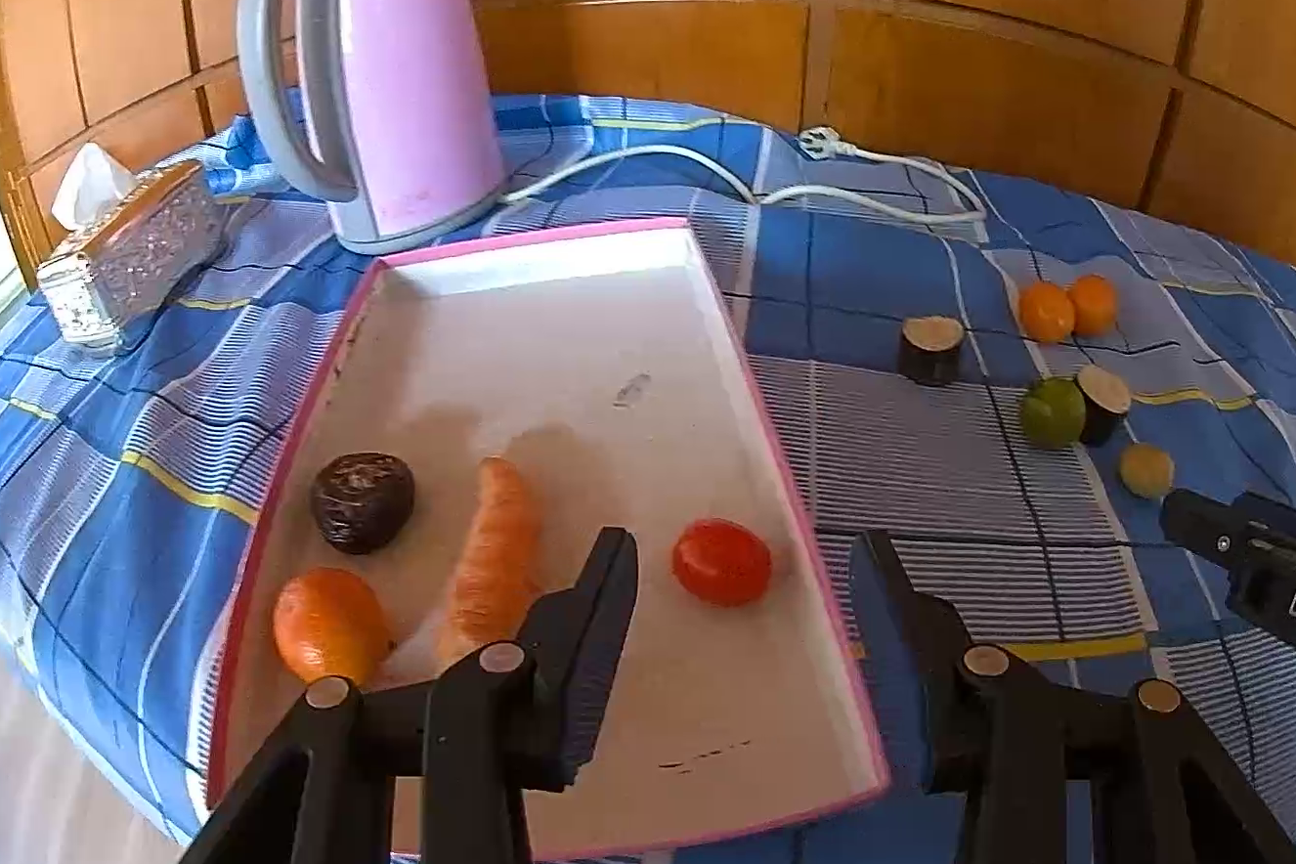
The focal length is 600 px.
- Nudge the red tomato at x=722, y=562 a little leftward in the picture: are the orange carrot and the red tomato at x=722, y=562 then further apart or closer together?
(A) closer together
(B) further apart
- (A) closer together
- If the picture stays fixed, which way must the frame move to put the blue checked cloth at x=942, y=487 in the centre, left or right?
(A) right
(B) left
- (A) right
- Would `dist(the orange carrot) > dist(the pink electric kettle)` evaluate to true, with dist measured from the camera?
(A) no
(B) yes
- (A) no
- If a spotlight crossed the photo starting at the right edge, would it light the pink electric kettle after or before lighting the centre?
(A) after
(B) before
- (A) after
